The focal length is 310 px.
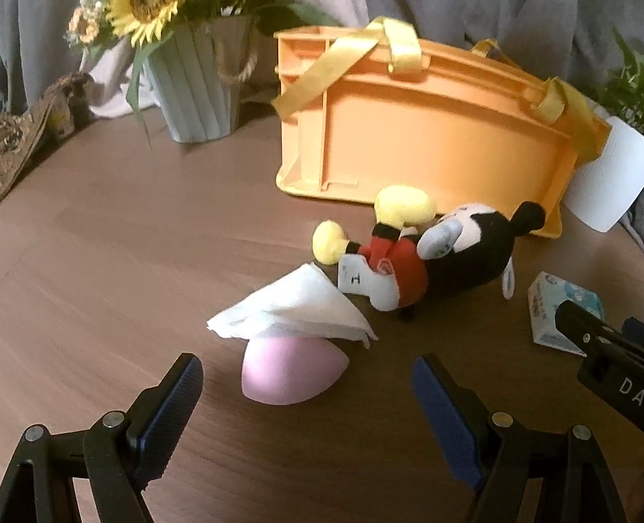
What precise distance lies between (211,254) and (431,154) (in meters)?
0.191

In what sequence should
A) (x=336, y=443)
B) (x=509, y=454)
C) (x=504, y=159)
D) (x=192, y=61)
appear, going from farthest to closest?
(x=192, y=61)
(x=504, y=159)
(x=336, y=443)
(x=509, y=454)

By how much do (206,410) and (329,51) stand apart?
0.226 meters

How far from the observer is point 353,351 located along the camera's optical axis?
0.174 metres

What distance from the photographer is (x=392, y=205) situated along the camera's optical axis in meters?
0.173

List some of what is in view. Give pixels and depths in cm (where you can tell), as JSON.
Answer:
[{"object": "orange crate", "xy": [422, 128], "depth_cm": 21.5}, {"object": "pink teardrop sponge", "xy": [287, 376], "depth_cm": 13.3}, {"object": "white folded tissue", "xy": [296, 309]}, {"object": "mouse plush", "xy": [432, 254], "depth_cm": 14.0}]

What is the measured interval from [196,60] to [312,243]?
24.8 centimetres

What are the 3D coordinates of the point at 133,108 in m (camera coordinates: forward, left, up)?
(0.241, 0.185, 0.157)

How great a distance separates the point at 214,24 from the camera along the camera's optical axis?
0.242 m

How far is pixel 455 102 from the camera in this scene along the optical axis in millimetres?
191

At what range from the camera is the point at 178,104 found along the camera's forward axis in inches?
12.34

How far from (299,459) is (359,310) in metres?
0.098

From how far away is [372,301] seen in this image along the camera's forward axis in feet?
0.600

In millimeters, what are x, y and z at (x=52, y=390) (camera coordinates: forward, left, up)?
(131, 176, -83)

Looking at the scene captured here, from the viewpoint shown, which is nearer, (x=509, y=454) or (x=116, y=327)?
(x=509, y=454)

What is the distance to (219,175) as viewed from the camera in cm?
30.4

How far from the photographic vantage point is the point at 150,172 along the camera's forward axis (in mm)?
311

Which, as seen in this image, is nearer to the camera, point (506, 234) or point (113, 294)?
point (506, 234)
